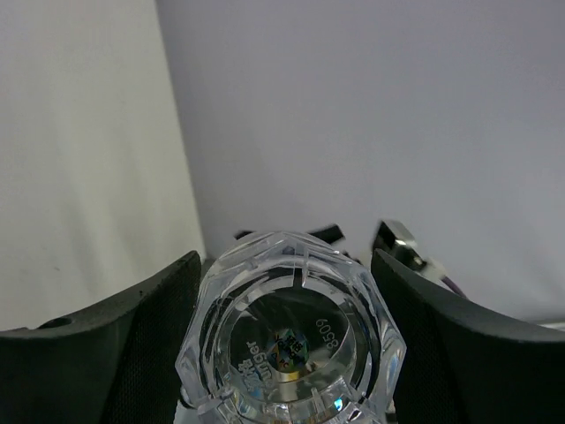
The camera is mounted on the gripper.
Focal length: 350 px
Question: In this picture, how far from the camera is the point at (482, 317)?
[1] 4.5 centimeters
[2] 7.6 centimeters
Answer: 2

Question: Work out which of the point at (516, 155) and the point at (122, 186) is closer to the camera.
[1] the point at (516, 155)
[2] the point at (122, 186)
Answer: 2

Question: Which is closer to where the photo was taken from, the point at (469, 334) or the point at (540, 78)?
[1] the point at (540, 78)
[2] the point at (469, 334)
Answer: 2

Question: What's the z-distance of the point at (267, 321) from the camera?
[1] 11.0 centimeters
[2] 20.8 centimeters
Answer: 1

